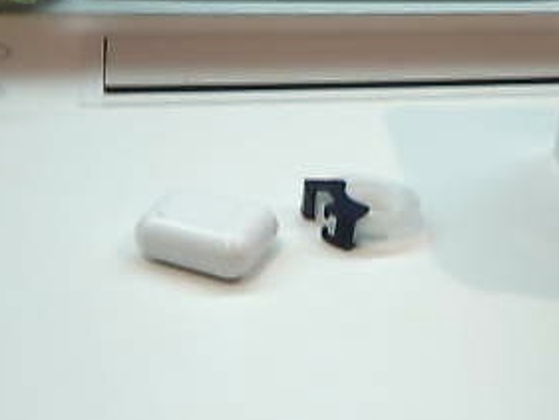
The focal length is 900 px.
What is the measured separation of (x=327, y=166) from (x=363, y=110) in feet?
0.243

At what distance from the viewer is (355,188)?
1.415ft

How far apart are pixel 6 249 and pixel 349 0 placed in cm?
38.9

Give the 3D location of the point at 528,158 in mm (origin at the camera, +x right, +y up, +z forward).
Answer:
(137, 29, 488)

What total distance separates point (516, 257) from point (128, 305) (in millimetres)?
173

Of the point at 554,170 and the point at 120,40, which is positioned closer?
the point at 554,170

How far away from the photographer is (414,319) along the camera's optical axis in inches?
14.33

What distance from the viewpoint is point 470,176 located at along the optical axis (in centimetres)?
47.0

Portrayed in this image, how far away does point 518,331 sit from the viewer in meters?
0.359

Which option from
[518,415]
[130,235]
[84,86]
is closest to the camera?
[518,415]

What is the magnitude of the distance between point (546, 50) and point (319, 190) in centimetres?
29.2

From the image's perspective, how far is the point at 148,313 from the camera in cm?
36.2

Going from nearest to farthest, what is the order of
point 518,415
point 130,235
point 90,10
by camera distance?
1. point 518,415
2. point 130,235
3. point 90,10

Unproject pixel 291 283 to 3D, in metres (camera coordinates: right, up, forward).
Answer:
(0.005, -0.031, 0.382)

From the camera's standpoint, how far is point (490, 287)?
38.5 centimetres

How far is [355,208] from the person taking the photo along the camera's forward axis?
0.406m

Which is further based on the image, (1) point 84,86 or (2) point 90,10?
(2) point 90,10

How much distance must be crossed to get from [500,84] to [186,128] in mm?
210

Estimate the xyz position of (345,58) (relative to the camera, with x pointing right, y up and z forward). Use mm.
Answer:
(44, 101, 601)

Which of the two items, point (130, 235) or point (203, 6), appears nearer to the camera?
point (130, 235)

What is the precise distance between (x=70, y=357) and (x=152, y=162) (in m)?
0.152

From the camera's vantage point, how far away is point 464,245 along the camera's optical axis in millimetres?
412

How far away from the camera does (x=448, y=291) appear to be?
38.1 centimetres
